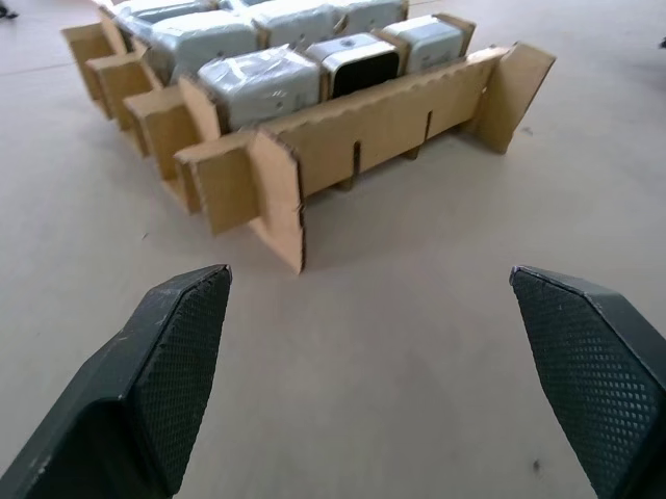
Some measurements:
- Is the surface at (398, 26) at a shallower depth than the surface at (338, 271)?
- no
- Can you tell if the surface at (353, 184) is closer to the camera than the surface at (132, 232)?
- no
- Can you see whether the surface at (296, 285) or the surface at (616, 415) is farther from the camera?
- the surface at (296, 285)
